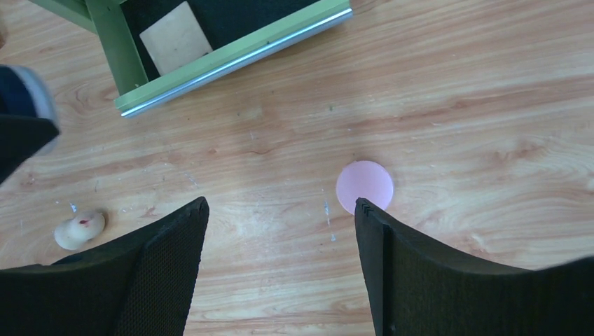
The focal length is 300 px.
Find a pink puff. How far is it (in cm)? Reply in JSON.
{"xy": [363, 185], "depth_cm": 28.9}
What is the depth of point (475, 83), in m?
0.283
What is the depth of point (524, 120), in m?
0.274
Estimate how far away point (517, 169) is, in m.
0.275
